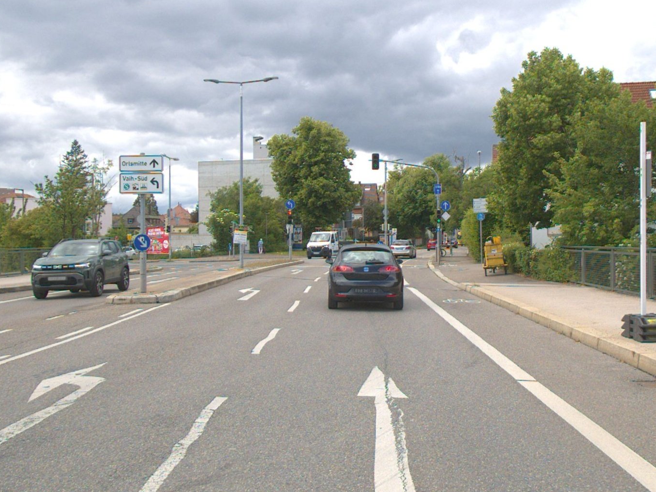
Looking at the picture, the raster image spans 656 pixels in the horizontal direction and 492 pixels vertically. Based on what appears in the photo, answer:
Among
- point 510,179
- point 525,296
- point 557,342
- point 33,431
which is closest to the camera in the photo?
point 33,431

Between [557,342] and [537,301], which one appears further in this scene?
[537,301]

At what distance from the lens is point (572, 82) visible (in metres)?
27.3

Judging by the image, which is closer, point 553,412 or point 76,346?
point 553,412

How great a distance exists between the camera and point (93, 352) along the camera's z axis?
1113cm

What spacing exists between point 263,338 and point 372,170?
37.1 m

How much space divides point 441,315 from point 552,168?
11894 mm

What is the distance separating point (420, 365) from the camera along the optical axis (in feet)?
32.8

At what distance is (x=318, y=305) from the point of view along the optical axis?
745 inches

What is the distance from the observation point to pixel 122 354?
10853 millimetres

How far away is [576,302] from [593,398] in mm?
9763

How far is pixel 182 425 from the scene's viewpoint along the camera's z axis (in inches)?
261

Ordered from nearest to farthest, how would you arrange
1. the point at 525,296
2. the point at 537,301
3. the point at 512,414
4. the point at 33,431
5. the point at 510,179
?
the point at 33,431
the point at 512,414
the point at 537,301
the point at 525,296
the point at 510,179

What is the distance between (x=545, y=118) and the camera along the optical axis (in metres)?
27.2

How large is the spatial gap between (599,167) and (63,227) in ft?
117

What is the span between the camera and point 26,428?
6531mm

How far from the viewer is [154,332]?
44.1 feet

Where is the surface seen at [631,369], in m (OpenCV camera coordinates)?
(3.84, 1.49, 9.68)

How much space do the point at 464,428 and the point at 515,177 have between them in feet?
71.3

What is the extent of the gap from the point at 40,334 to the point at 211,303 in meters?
6.15

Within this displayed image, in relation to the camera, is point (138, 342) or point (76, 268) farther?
point (76, 268)

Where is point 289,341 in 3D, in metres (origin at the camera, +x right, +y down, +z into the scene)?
(-0.59, 1.43, 12.30)

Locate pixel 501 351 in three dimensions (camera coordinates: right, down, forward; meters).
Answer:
(2.51, 1.46, 11.20)
